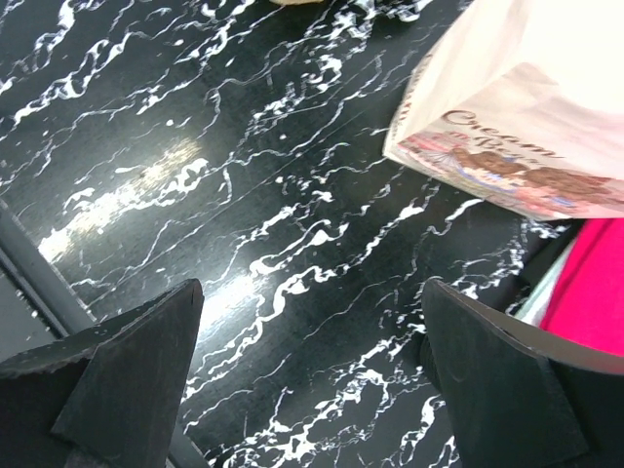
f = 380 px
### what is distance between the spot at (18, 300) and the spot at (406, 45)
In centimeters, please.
approximately 52.2 cm

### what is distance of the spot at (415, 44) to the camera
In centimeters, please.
approximately 44.7 cm

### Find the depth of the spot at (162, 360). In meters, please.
approximately 0.109 m

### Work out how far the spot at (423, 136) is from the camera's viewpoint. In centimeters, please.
approximately 33.1 cm

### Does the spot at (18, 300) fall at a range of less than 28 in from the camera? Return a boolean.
true

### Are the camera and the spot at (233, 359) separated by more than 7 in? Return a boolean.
true

